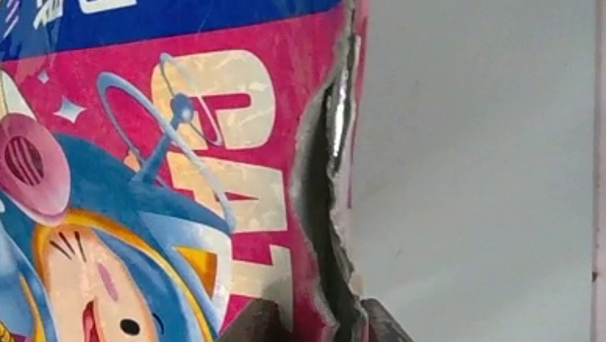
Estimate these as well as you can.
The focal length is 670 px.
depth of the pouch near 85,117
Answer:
About 165 millimeters.
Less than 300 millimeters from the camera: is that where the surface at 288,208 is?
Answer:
Yes.
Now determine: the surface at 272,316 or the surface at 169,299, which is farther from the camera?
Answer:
The surface at 169,299.
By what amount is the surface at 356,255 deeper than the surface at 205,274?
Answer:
About 353 millimeters.
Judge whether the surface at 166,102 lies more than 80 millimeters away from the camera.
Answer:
Yes.
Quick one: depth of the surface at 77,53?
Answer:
About 162 millimeters.
